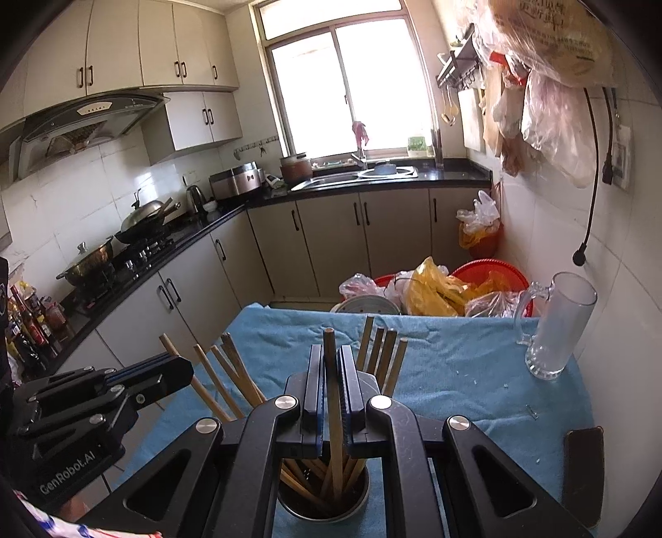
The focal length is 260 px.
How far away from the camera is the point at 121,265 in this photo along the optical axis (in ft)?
3.406

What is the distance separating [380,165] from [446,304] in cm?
122.0

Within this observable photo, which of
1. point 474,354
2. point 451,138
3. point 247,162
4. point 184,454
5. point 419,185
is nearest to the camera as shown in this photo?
point 184,454

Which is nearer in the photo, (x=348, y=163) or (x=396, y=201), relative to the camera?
(x=396, y=201)

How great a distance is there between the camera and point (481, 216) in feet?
2.941

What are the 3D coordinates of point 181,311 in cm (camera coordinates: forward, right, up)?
(105.8, -68.7, -11.8)

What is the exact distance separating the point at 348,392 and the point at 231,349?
10.6cm

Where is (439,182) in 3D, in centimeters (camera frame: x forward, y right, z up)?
(109.4, 55.8, 51.1)

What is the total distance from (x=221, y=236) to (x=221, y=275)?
0.221 metres

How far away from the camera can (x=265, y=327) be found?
51.7 centimetres

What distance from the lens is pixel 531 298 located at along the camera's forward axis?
0.886 ft

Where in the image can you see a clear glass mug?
[555,326]

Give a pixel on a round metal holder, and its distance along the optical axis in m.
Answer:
(323, 502), 0.176 m

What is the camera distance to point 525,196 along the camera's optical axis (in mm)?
646

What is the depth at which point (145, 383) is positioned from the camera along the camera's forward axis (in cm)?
9.9

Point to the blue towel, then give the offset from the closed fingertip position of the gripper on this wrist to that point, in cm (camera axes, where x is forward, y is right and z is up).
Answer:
(455, 372), offset (20.8, 19.5, -9.6)

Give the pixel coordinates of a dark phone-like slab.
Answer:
(584, 472)

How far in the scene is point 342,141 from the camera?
1696 mm

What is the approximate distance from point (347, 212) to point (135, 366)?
1328 millimetres

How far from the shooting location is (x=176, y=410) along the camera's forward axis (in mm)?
355

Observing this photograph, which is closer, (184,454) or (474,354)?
(184,454)
